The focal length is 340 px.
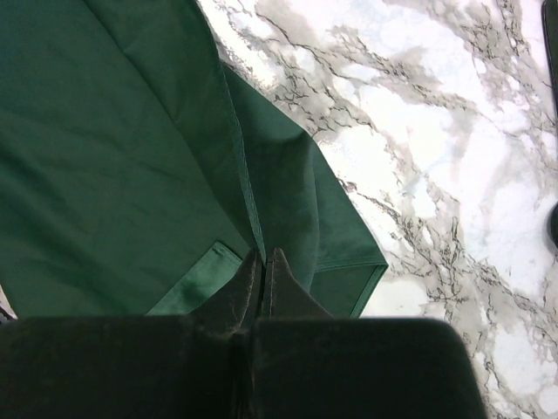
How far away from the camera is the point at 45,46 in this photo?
262 millimetres

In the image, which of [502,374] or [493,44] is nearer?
[493,44]

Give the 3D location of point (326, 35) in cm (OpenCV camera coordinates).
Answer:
(3.4, -13.4, 26.0)

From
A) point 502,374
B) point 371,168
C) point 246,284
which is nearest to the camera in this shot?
point 246,284

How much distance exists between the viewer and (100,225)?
287mm

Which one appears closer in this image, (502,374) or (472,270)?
(472,270)

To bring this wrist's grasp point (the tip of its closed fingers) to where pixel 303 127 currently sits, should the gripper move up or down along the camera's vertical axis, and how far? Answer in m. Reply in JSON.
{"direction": "up", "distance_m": 0.087}

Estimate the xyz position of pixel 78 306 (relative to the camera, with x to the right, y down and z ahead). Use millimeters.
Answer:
(-177, 83, 296)

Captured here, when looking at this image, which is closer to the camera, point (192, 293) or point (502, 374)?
point (192, 293)

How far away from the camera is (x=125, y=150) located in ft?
0.919

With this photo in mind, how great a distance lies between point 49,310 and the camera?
0.963ft

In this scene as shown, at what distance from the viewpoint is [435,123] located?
273 mm

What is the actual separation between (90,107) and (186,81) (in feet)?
0.279

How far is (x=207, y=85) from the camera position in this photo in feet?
0.821

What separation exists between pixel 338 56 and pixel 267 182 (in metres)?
0.113

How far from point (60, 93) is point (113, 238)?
0.405ft

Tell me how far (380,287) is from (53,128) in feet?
1.003

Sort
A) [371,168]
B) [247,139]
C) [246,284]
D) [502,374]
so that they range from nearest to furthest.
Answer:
[246,284] < [247,139] < [371,168] < [502,374]

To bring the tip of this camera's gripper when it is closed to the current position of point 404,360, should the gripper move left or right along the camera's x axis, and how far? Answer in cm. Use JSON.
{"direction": "right", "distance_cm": 1.7}

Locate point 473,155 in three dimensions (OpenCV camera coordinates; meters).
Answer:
(0.158, -0.045, 0.278)

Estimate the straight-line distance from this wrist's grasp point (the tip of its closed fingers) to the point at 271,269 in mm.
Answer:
33

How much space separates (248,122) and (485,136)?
0.626 feet

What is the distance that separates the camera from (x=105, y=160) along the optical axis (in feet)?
0.922

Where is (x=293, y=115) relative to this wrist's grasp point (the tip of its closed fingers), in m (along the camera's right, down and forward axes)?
(0.016, -0.096, 0.123)

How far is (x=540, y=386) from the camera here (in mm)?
322

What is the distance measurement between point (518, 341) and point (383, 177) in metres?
0.203

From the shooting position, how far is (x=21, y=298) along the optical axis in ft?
0.949
